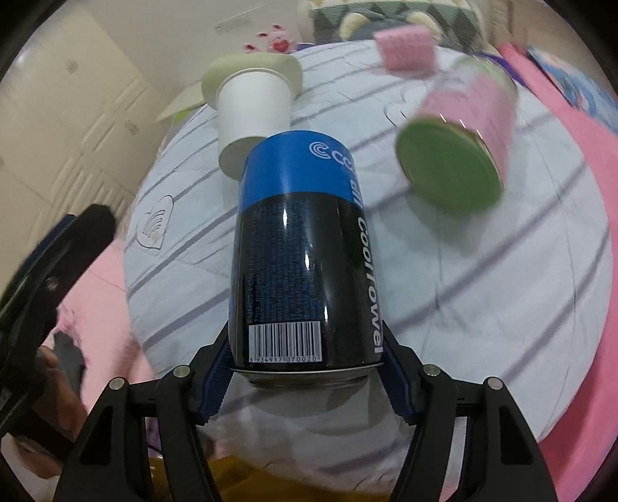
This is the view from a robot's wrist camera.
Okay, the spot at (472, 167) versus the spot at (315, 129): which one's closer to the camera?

The spot at (472, 167).

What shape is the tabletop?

The tabletop is round.

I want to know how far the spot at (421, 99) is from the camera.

0.168 m.

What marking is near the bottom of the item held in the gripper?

A white barcode

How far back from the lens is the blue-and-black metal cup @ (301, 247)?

0.087 m.

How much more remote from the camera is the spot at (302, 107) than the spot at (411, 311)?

0.096 m.

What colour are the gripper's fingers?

Black

